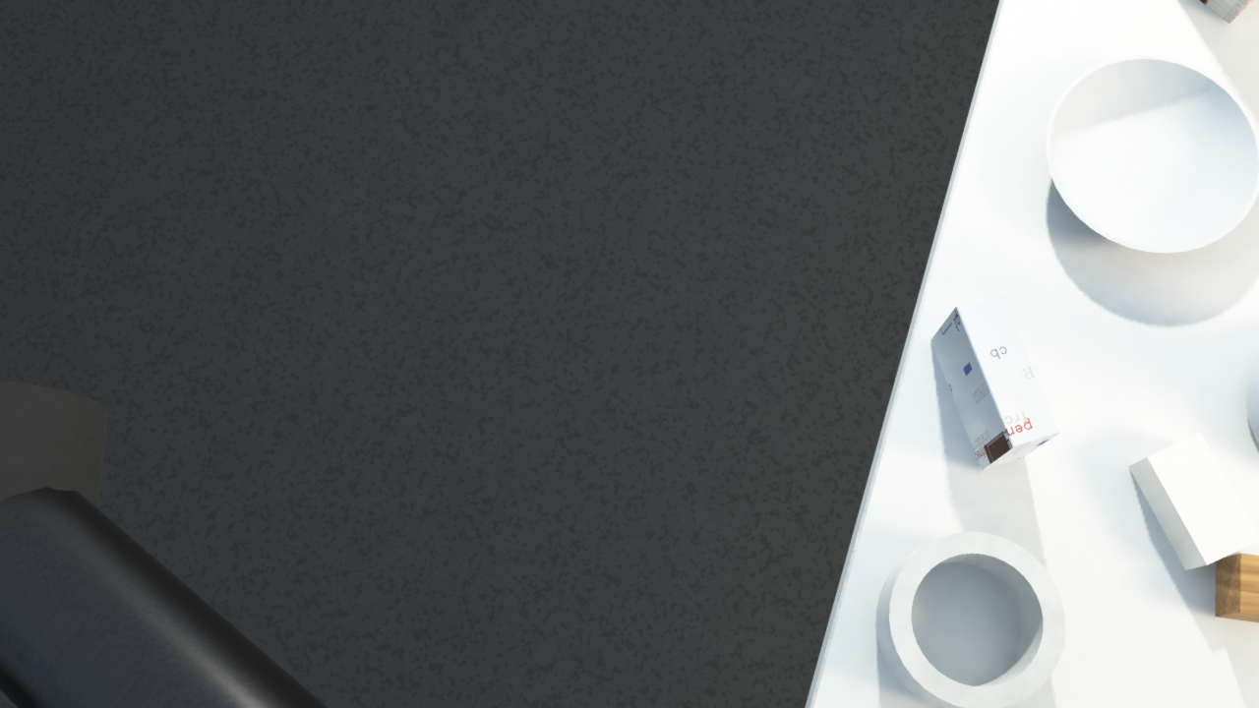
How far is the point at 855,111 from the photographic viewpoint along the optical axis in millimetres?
1913

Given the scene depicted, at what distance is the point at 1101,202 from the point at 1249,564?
252 mm

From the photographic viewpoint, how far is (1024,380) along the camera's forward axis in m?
0.751

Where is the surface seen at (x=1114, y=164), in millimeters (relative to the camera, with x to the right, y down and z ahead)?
(327, -128, 862)

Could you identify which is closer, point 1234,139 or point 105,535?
point 105,535

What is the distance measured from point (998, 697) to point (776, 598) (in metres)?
1.005

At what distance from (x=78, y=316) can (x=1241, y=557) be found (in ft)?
5.263

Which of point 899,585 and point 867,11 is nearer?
point 899,585

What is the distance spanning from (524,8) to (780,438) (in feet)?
2.531

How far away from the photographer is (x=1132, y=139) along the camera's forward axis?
2.842 feet

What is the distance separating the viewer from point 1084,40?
891 millimetres

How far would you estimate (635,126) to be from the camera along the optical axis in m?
1.914

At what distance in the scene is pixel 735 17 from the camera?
195.9cm

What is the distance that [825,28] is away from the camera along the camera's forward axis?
76.80 inches

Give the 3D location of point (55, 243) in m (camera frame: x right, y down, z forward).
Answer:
(-0.845, -0.163, 1.883)

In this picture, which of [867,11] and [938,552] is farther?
[867,11]

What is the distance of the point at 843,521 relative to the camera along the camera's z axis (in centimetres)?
175.1

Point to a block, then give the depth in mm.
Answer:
(1194, 502), 772 mm
